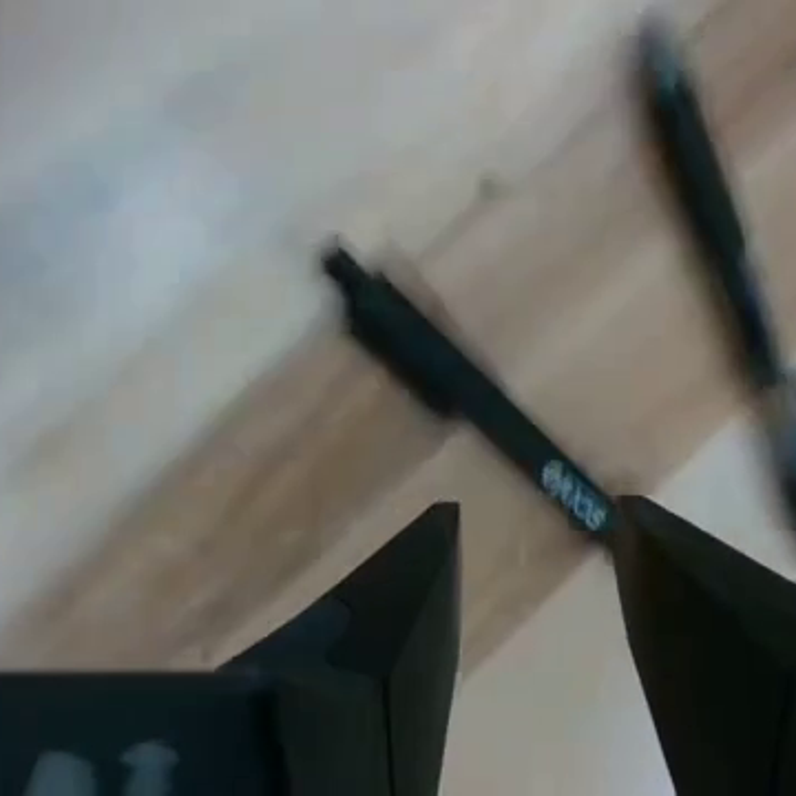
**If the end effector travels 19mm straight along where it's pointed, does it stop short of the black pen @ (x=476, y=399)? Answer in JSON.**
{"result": true}

